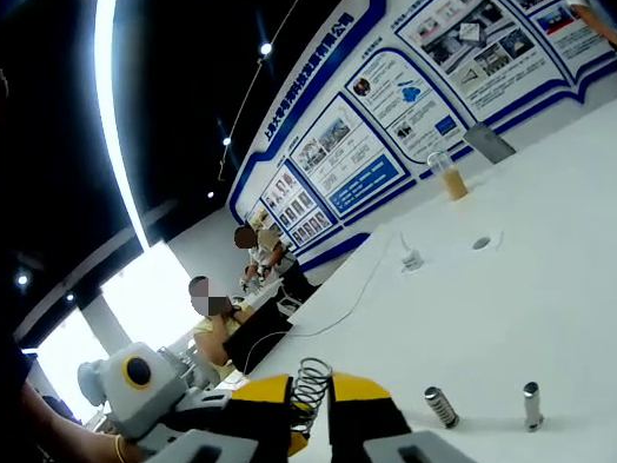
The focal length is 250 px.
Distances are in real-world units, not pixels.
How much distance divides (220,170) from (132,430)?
460.4 cm

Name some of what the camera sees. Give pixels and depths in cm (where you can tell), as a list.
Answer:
- ribbed pin [439,407]: 14.2 cm
- smooth pin [531,404]

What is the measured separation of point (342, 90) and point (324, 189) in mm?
1272

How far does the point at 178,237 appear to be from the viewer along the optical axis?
4.525 m

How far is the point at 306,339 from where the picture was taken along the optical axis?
57.8 cm

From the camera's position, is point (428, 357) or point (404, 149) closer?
point (428, 357)

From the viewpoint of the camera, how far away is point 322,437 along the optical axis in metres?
0.231

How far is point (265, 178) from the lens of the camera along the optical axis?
3.716 meters

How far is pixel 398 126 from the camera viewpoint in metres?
2.014

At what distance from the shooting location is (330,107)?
235.9 cm

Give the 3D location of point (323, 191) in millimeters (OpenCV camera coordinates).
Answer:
(184, -507, 3096)

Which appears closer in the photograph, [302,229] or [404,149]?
[404,149]

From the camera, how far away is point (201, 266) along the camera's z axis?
456.8cm

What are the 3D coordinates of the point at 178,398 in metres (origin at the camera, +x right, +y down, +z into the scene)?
(-0.111, 0.136, 0.151)

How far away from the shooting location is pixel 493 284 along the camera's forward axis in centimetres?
27.3

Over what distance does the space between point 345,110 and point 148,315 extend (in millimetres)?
4552

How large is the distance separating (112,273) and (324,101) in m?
4.613

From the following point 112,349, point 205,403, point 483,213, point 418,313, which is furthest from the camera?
point 112,349
